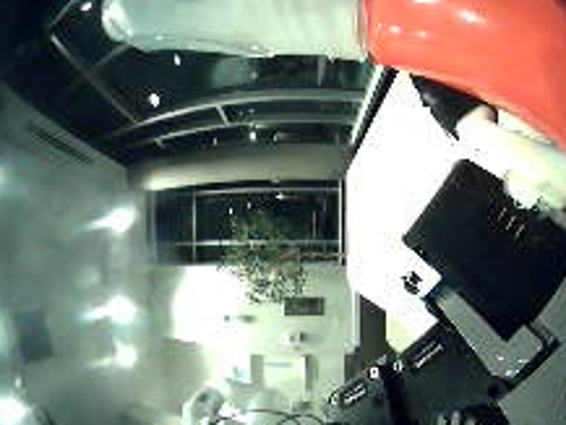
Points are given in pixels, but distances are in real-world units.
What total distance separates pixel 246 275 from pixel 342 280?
6.088ft

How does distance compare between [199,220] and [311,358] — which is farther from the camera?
[199,220]

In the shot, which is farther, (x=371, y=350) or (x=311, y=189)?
(x=311, y=189)

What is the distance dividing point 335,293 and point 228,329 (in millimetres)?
2089

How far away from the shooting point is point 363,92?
7.219 ft

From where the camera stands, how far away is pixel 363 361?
2.415 metres

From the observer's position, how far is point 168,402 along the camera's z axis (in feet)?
9.349

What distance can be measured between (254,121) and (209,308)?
3.211 meters

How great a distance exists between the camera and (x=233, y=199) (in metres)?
4.410

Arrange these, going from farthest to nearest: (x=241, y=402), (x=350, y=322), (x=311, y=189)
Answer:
1. (x=311, y=189)
2. (x=350, y=322)
3. (x=241, y=402)

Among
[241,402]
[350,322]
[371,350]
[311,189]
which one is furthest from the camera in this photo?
[311,189]

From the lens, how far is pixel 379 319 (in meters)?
2.117

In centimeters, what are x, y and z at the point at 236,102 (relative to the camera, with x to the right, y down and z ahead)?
(-62.6, -140.4, 242.1)

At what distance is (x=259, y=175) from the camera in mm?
3194

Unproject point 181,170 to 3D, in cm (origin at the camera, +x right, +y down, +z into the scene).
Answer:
(-166.7, -71.6, 314.6)

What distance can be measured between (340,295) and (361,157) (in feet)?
9.394

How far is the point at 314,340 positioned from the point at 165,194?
4.466 meters

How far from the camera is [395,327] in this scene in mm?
1084

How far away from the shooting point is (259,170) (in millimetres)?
3110

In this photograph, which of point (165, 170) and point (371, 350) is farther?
point (165, 170)

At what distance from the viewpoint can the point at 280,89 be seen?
2316 millimetres

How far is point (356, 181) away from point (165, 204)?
4.401 meters

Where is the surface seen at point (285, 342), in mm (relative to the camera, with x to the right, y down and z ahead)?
(-23, 2297, 3066)
